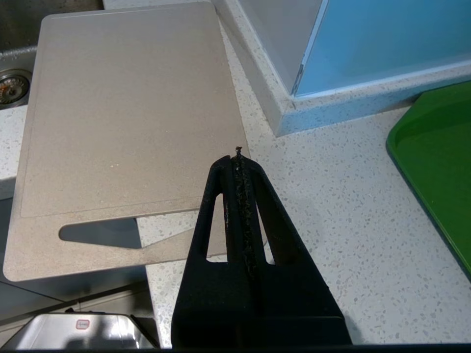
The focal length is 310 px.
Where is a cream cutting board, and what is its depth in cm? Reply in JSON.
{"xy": [133, 120], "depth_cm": 35.9}
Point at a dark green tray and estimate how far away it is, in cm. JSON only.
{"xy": [453, 136], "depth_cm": 34.4}
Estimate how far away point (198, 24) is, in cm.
43.1
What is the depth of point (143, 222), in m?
0.307
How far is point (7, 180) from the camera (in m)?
0.333
